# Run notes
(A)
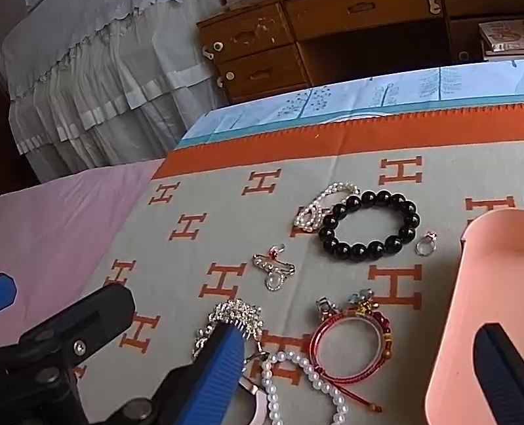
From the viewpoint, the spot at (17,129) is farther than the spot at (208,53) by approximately 69 cm.
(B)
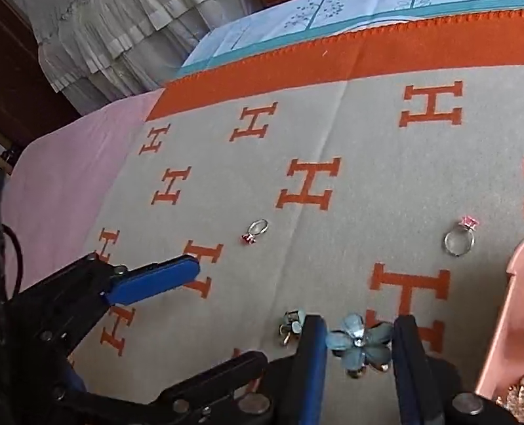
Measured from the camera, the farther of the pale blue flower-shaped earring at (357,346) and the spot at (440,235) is the spot at (440,235).
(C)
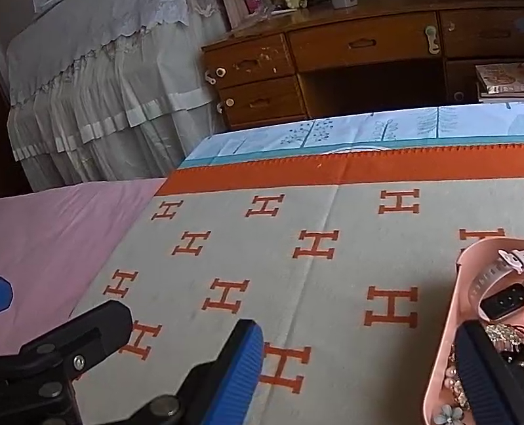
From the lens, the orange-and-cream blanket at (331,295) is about 36 cm away.
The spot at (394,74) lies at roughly 130 cm from the camera.
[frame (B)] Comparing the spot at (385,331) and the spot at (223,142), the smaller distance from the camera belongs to the spot at (385,331).
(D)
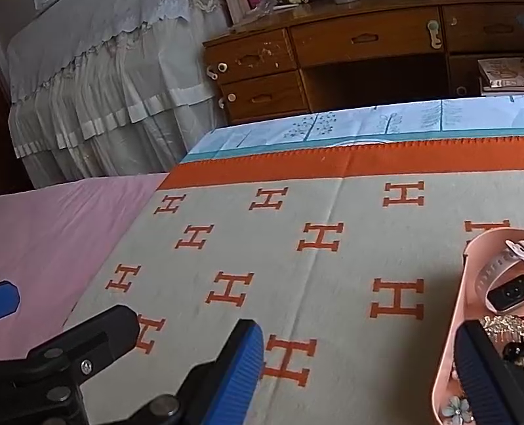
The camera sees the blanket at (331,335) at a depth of 32 cm.
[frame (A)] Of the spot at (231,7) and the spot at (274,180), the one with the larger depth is the spot at (231,7).
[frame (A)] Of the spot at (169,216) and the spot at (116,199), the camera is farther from the spot at (116,199).
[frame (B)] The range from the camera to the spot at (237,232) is 31 cm.
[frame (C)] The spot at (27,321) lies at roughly 76 cm from the camera.
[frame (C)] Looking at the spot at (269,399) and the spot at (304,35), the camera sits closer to the spot at (269,399).
